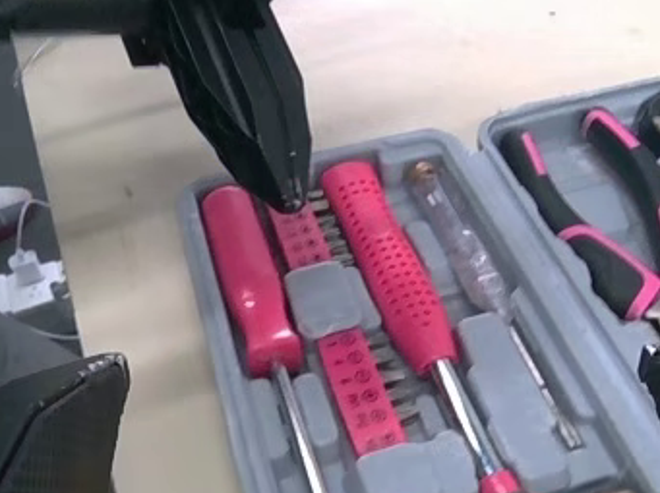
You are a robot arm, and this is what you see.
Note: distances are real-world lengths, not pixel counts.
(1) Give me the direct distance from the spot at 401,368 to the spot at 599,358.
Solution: 6 cm
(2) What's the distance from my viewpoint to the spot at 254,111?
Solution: 22 cm
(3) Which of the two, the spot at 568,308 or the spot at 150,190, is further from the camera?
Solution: the spot at 150,190
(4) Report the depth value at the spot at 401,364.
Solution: 26 cm
